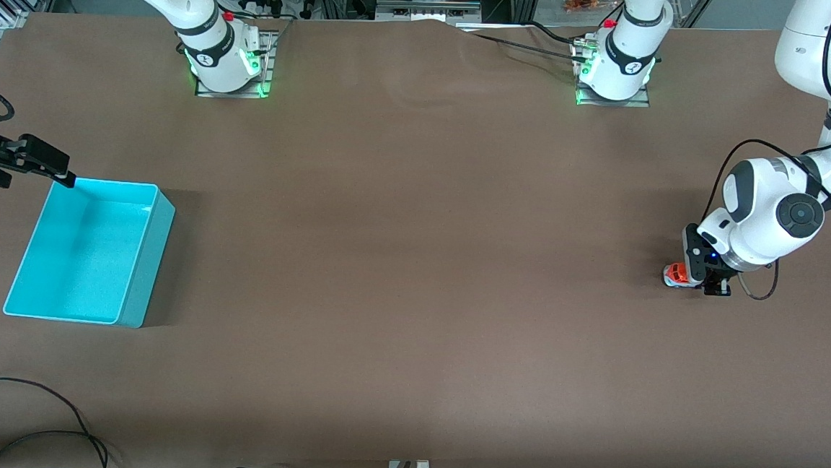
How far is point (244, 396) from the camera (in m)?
1.008
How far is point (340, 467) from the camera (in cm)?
96.2
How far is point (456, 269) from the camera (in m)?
1.099
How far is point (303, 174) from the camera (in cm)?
117.8
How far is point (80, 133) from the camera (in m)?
1.226
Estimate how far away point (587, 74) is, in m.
1.247
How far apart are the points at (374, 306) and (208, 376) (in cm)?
38.9
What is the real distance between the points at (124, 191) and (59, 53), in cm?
54.2
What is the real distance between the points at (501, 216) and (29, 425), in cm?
112.7
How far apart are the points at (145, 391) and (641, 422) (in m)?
1.059
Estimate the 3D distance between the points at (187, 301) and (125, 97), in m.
0.611
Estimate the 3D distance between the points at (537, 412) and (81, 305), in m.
1.045
